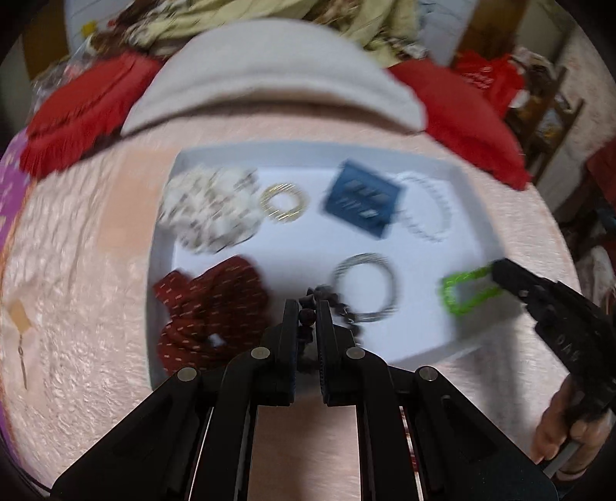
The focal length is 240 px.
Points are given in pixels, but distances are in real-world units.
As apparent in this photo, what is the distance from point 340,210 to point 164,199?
14.5cm

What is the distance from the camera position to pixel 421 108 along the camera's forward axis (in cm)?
27.7

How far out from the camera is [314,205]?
216 mm

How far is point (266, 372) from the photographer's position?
2.77 inches

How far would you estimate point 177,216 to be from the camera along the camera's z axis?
0.148 metres

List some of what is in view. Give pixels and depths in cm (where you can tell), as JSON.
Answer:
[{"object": "dark bead bracelet", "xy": [335, 305]}, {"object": "silver bangle", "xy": [363, 287]}, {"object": "white tray", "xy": [473, 200], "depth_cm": 23.9}, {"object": "red scrunchie", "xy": [207, 305], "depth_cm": 13.7}, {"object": "green bead bracelet", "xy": [467, 291]}, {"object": "gold ring", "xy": [284, 202]}]

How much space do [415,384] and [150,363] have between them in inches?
5.53

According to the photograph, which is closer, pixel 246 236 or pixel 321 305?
pixel 321 305

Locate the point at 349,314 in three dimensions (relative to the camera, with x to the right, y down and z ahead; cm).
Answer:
(3.3, 4.6, 17.1)

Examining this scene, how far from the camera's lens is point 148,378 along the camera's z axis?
104mm

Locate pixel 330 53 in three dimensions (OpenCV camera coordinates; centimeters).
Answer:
(3.3, -26.0, 22.9)

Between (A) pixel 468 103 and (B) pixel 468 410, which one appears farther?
(A) pixel 468 103

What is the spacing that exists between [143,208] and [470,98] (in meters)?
0.564

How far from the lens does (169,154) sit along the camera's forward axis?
219mm

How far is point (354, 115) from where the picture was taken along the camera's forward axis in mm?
310

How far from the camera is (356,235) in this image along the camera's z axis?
20.8 centimetres

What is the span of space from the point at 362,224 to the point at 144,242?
7.63 inches

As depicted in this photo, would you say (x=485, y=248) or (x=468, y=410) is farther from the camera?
(x=485, y=248)
